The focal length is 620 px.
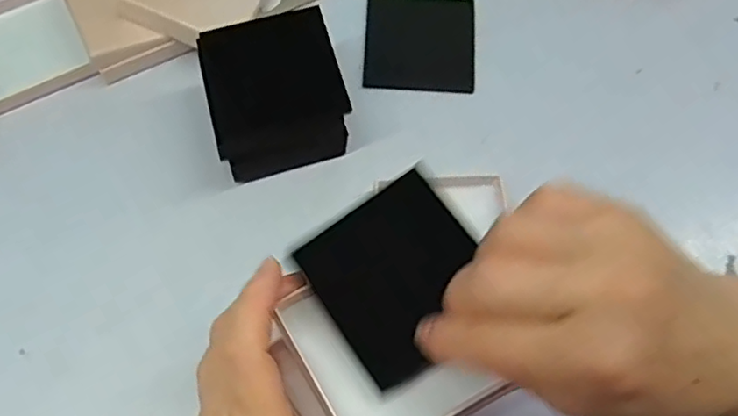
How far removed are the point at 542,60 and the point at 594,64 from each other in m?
0.035

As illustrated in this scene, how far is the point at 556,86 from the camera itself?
1.374 feet

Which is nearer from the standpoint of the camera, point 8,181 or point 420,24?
point 8,181

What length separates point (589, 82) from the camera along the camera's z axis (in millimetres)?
423

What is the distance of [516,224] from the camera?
0.222m

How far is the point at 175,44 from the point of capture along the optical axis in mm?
390

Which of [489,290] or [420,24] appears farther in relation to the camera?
[420,24]

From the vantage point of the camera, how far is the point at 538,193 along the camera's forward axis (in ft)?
0.754

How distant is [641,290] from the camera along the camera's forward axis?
0.669ft

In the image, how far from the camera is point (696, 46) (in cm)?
43.9

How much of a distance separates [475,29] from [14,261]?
12.89 inches

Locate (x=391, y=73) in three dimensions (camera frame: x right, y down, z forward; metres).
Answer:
(0.013, -0.086, 0.411)

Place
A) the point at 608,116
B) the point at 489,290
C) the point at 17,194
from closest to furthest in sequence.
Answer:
1. the point at 489,290
2. the point at 17,194
3. the point at 608,116

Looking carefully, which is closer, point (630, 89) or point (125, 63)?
point (125, 63)

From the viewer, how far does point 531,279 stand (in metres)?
0.210

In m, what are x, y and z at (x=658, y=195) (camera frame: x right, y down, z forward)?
(0.172, -0.006, 0.401)

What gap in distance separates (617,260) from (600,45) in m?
0.265

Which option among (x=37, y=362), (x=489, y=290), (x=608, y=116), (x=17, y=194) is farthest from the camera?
(x=608, y=116)

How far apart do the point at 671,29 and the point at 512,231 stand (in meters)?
0.293

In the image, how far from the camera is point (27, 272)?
0.342m

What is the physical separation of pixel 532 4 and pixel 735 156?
157mm

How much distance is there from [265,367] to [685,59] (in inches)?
14.10

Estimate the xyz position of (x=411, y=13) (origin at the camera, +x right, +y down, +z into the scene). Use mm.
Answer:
(26, -129, 428)
